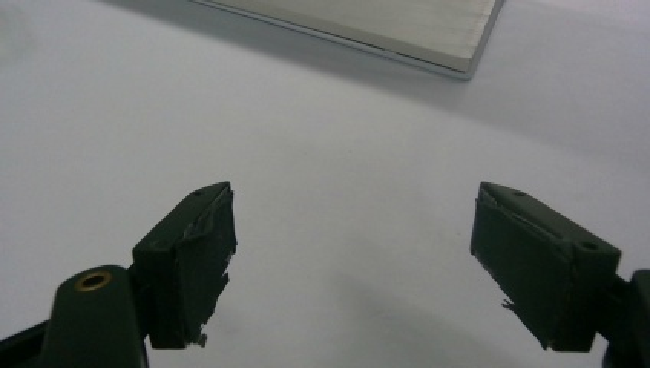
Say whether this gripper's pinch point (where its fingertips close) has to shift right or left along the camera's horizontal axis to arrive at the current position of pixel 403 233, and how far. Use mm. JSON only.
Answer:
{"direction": "right", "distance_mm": 30}

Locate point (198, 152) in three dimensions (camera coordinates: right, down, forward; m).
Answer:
(-0.074, -0.018, 0.196)

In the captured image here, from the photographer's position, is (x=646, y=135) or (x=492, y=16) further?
(x=492, y=16)

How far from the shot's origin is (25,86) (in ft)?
0.755

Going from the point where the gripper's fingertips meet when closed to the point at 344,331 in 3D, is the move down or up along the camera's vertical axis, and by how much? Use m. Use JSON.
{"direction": "down", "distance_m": 0.055}

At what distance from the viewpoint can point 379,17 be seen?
0.834 feet

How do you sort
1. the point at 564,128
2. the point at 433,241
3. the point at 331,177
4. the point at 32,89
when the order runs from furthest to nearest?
the point at 32,89
the point at 564,128
the point at 331,177
the point at 433,241

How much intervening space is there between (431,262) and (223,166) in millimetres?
122

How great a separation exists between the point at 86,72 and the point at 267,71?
132 millimetres

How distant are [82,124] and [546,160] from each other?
0.283 meters

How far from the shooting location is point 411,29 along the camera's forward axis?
24.3cm

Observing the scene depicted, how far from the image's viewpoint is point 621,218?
0.553 ft

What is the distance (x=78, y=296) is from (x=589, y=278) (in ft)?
0.312

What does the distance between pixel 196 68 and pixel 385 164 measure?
0.158 m

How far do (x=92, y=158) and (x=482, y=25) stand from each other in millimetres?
272

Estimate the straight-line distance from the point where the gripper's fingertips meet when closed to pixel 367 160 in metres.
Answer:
0.083

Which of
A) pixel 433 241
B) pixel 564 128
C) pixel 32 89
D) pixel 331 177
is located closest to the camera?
pixel 433 241

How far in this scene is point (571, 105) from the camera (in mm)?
218

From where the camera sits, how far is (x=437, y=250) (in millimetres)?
159

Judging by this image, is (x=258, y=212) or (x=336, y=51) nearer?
(x=258, y=212)

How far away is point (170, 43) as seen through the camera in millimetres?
264

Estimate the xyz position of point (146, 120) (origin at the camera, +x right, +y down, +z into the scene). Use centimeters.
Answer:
(-11.4, -4.0, 21.2)

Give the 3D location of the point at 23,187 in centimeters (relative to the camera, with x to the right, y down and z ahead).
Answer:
(-16.4, 0.2, 18.0)

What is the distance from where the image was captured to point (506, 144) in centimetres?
19.8

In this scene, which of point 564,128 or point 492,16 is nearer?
point 564,128

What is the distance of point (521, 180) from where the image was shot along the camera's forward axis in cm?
18.3

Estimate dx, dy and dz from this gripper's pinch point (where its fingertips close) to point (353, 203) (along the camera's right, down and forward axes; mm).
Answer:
(6, 4, 63)
